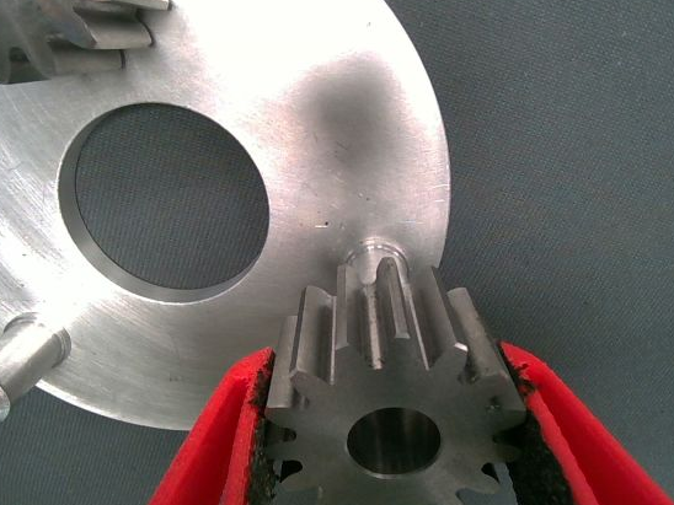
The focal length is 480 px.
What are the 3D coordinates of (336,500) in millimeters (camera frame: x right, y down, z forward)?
(0, 43, 82)

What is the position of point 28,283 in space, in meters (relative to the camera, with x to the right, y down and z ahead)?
(-0.077, 0.008, 0.118)

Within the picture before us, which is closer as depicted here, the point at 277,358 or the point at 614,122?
the point at 277,358

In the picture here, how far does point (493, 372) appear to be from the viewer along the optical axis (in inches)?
2.82

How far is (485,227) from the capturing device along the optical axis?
0.12 m

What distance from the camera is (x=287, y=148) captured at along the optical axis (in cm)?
10.4

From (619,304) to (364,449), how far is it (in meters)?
0.09

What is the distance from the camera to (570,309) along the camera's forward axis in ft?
0.42

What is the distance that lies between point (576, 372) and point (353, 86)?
0.339 feet

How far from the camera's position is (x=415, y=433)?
0.08 meters

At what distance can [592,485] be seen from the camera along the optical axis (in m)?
0.06

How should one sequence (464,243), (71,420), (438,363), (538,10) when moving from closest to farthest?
(438,363) < (538,10) < (464,243) < (71,420)

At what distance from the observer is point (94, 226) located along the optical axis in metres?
0.12

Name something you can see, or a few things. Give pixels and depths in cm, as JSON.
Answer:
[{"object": "seated gear", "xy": [55, 6], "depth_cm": 6.9}, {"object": "disc", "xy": [314, 105], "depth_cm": 10.0}]

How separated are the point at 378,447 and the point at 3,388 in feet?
0.27

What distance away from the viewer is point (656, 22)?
0.10 meters

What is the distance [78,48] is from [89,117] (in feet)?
0.09

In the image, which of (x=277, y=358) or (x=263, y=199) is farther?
(x=263, y=199)
